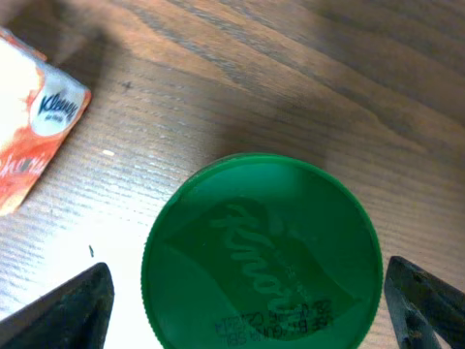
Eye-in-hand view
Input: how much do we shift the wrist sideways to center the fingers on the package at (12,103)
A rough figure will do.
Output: Left 8 centimeters.
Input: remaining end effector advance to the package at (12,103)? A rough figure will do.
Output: 4 centimeters.
